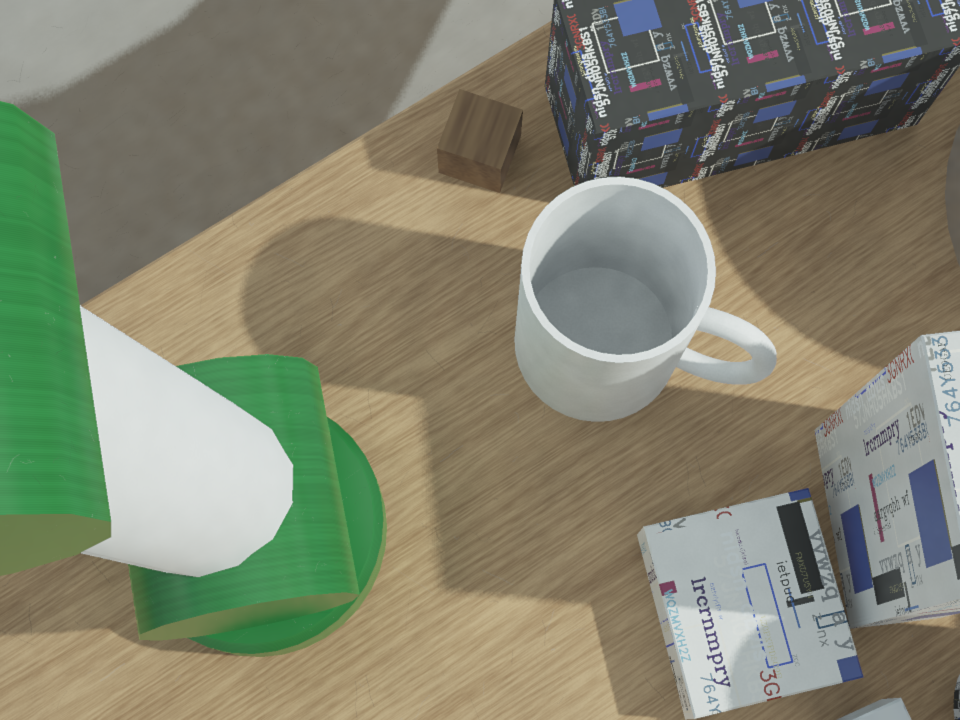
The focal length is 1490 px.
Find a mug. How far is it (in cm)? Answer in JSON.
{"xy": [622, 301], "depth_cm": 69.2}
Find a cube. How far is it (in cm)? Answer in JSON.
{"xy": [479, 140], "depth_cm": 68.2}
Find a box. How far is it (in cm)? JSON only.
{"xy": [748, 604], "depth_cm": 63.4}
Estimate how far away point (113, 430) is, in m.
0.376
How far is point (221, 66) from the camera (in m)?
1.269
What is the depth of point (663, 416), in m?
0.683
